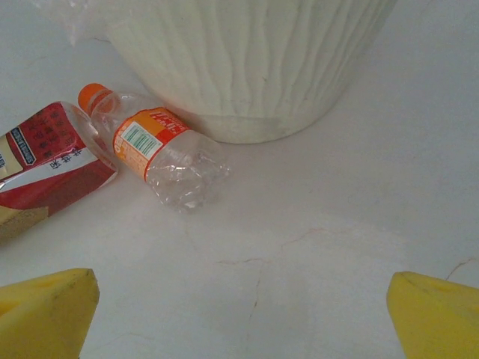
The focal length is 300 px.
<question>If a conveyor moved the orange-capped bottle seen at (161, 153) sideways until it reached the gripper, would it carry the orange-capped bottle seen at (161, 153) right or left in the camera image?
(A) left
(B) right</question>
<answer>(B)</answer>
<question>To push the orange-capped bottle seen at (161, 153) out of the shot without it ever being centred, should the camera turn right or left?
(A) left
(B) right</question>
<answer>(B)</answer>
